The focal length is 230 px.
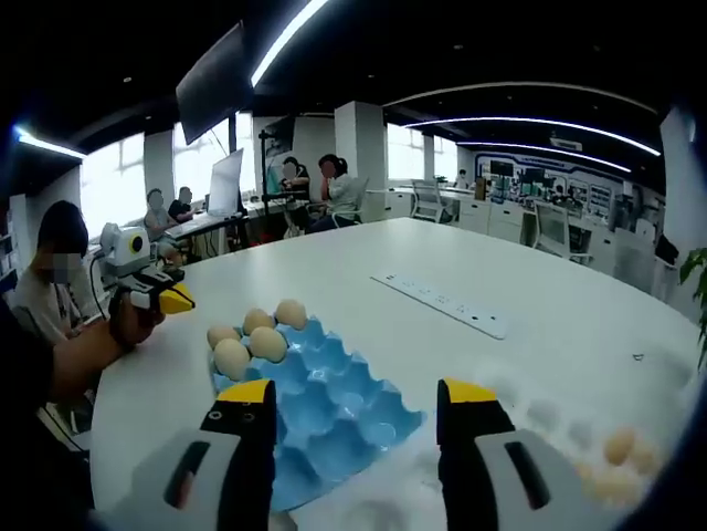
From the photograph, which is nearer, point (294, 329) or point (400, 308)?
point (294, 329)

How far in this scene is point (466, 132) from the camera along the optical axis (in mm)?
4988

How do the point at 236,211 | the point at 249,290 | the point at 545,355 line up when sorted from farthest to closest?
the point at 236,211 → the point at 249,290 → the point at 545,355

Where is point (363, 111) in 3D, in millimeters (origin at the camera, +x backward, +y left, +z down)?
(-3627, -125, -3092)

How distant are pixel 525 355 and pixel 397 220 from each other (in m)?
0.910

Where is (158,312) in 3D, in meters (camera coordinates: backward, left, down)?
(-0.221, 0.263, 0.050)

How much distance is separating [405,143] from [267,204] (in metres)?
4.730

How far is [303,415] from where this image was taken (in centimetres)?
16.4

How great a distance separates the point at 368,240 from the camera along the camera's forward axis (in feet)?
2.472

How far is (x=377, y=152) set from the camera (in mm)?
4095

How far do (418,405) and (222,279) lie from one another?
1.660ft

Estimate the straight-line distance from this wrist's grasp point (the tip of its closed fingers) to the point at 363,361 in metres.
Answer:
0.094

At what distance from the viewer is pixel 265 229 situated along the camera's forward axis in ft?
6.885

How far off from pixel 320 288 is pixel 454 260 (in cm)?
34.6

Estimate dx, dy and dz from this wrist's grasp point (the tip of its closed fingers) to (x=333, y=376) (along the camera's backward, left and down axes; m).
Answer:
(-0.074, 0.034, 0.040)

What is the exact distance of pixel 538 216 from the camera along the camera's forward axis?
150.1 centimetres

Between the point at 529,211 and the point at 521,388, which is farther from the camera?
the point at 529,211

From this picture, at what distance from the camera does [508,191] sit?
4.336m

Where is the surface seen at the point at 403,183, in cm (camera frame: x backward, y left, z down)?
(-543.4, -116.0, -228.4)

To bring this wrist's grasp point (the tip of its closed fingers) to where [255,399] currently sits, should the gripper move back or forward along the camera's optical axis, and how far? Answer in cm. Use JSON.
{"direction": "back", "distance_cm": 4.5}

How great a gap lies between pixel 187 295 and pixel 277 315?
129 mm

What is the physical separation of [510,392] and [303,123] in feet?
17.023

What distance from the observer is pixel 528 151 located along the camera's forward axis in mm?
4233

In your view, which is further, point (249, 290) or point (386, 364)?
point (249, 290)

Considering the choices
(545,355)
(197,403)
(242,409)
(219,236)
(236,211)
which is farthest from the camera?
(219,236)

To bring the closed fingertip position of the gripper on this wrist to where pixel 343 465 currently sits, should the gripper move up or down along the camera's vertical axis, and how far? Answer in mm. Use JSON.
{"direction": "down", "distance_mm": 81}

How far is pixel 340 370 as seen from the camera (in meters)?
0.217
